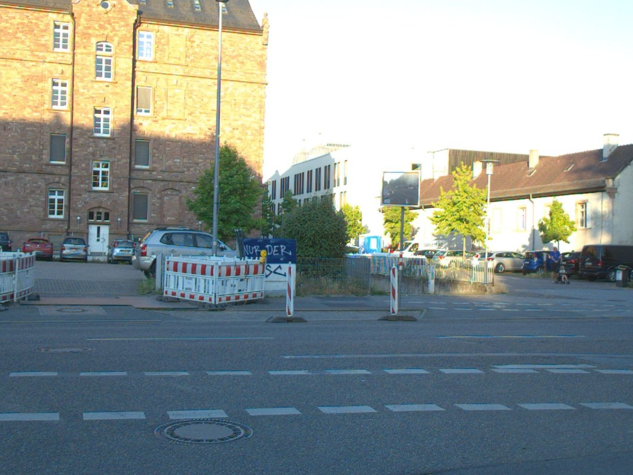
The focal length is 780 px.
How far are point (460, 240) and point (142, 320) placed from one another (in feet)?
188

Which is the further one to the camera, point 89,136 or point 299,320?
point 89,136

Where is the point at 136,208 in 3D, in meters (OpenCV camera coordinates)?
(-13.52, -2.12, 58.05)

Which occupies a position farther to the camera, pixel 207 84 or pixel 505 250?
pixel 207 84

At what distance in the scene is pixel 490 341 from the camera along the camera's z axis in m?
12.7

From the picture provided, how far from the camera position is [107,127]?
65.1 meters

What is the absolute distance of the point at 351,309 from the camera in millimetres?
19867

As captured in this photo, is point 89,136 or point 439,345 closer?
point 439,345

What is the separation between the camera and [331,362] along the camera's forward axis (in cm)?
957

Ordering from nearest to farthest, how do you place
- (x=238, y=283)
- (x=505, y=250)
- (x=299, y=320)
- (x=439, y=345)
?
(x=439, y=345) < (x=299, y=320) < (x=238, y=283) < (x=505, y=250)

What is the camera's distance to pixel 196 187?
5907 cm

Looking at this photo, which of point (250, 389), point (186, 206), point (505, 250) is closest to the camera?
point (250, 389)

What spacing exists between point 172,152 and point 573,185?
29307 mm

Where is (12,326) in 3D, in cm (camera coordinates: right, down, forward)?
(-565, 158, 1429)

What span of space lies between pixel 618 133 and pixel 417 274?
85.9 ft

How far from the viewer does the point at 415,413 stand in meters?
6.88

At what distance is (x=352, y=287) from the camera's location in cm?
2402

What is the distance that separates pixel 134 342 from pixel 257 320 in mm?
5618

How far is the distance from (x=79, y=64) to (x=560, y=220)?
114ft

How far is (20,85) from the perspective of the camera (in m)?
55.1

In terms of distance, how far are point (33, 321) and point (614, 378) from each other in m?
11.0

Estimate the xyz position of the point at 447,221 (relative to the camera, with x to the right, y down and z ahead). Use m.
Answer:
(10.01, -1.17, 59.93)

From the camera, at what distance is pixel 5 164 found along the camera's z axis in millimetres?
54801
